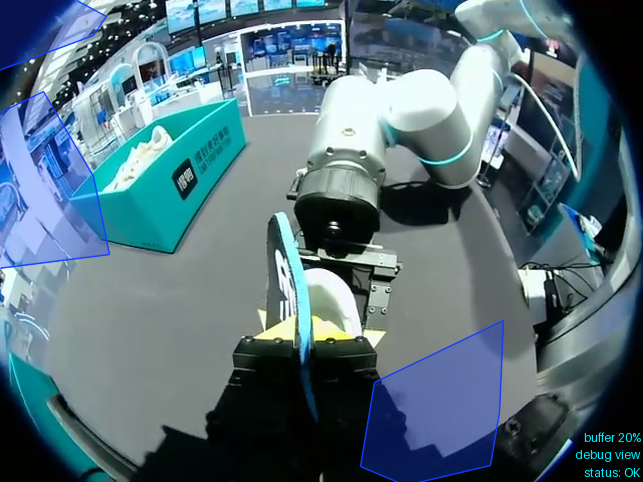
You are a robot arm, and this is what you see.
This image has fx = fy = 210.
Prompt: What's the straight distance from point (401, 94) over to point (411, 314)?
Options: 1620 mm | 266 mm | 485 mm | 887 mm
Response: 266 mm

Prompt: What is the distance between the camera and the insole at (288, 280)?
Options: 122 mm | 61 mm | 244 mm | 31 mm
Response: 122 mm

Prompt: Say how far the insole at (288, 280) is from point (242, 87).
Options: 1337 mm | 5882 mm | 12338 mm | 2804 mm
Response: 5882 mm

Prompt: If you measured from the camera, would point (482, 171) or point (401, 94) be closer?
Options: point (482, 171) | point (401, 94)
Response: point (401, 94)

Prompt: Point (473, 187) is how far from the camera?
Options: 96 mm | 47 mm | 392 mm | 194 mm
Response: 392 mm

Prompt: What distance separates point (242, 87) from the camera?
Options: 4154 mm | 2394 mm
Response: 4154 mm

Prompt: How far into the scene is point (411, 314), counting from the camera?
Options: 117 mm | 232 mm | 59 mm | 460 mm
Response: 232 mm

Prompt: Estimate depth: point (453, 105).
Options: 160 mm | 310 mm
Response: 160 mm

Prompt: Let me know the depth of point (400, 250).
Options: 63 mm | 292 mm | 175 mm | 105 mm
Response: 292 mm

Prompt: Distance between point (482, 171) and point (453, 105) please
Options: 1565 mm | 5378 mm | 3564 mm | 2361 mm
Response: 2361 mm

